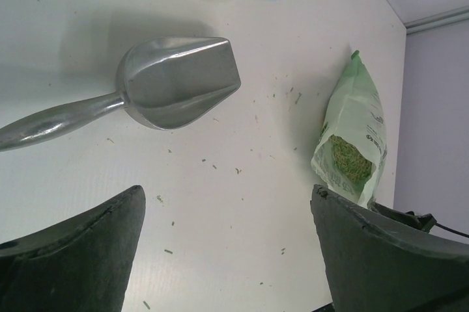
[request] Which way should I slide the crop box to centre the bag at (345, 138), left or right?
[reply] right
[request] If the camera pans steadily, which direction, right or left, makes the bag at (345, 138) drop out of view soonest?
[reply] left
